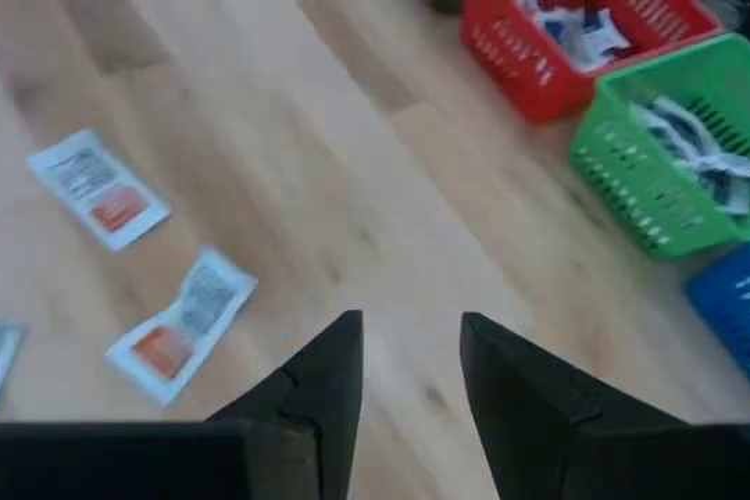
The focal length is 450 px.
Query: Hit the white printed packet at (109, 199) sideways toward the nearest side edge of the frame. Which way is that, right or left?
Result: left
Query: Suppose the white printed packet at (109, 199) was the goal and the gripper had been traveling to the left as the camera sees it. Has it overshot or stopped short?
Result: stopped short
